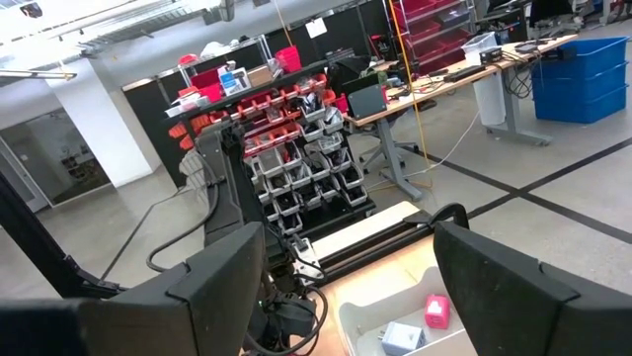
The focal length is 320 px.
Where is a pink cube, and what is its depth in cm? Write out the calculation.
Pixel: (437, 303)
Edge pixels: (435, 327), (438, 296)
Span in pixels = sqrt((438 - 435)**2 + (327 - 296)**2) = 31 px
True span ~ 5.0 cm
Distance from the camera = focal length * true span / span in pixels = 320 * 5.0 / 31 = 51.6 cm
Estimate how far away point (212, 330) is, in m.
0.07
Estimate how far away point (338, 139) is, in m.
2.32
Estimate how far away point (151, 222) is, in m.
3.98
